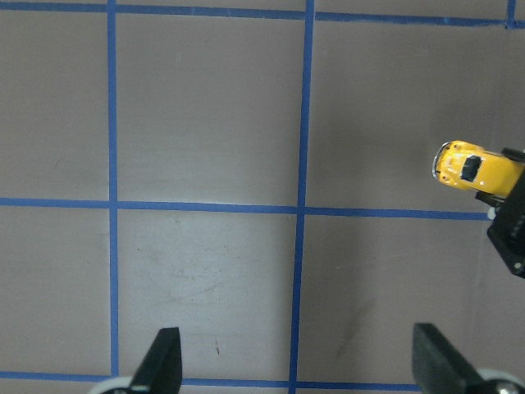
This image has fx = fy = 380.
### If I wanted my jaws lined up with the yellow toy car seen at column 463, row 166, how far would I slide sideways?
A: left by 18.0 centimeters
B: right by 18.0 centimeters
B

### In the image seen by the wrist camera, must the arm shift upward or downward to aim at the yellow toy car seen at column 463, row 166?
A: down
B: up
B

